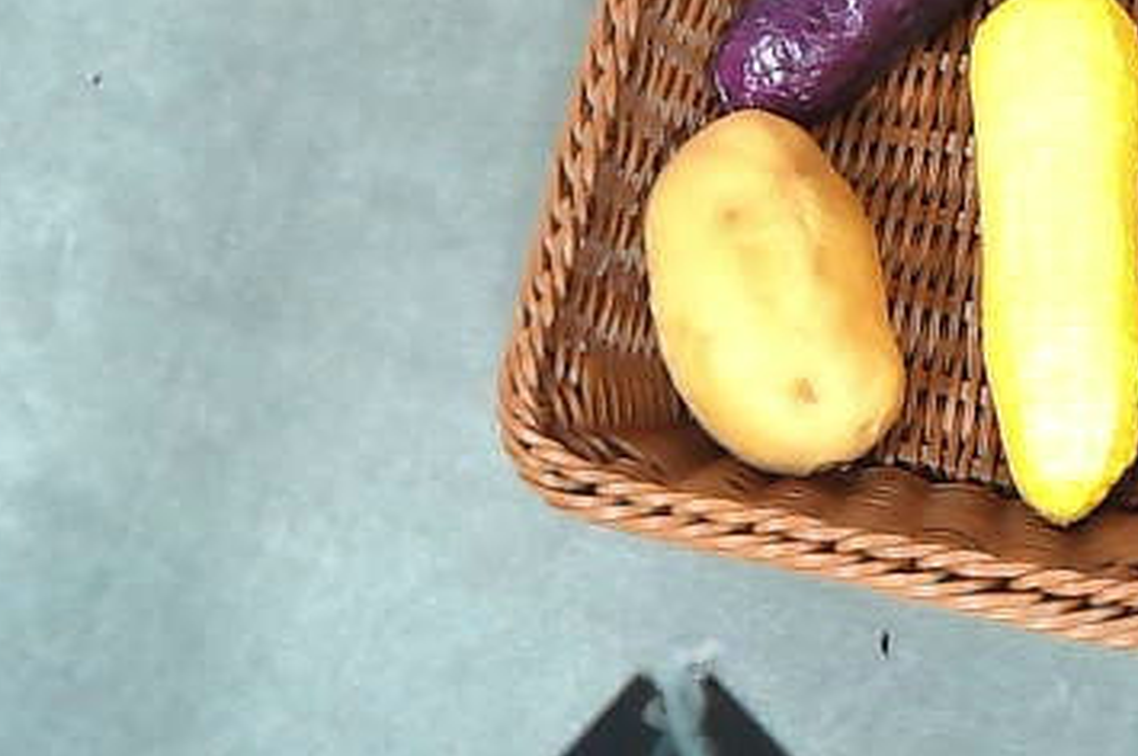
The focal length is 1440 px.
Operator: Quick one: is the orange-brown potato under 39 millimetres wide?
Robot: No
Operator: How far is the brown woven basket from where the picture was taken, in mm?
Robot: 377 millimetres
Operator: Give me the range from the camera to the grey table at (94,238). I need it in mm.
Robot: 492 millimetres
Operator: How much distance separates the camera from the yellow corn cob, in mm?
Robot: 338 millimetres
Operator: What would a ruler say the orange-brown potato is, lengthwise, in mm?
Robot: 89 millimetres
